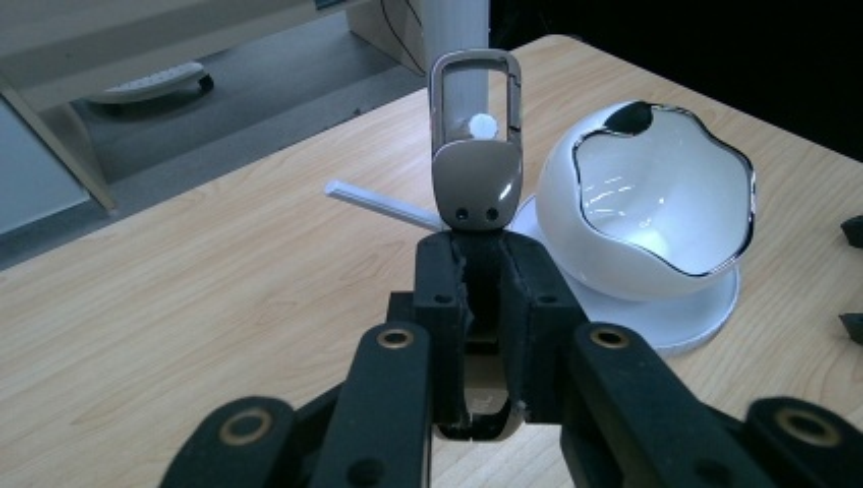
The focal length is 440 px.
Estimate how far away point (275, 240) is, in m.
0.378
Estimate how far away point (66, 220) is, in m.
1.215
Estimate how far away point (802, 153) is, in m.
0.417
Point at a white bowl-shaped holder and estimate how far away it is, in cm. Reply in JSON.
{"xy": [654, 204], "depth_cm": 33.2}
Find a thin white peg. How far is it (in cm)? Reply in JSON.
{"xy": [381, 204], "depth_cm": 18.3}
